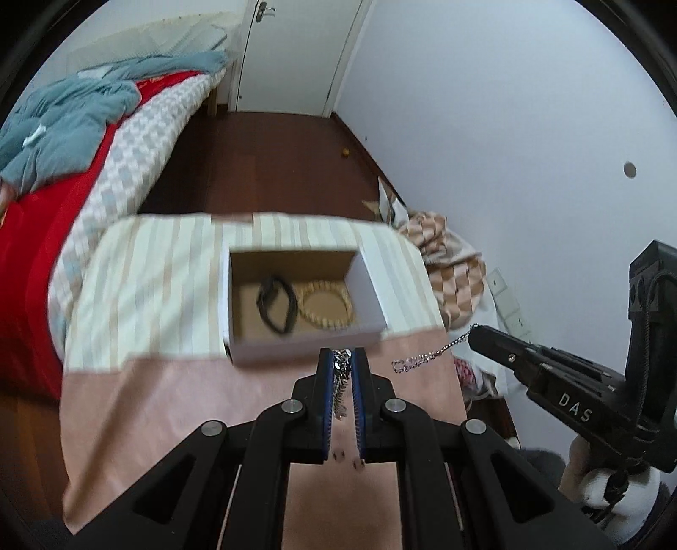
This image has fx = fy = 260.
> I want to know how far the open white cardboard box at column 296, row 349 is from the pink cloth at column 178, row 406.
158 mm
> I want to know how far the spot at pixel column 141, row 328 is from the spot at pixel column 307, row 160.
1460 mm
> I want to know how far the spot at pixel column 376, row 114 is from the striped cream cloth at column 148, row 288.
1667 mm
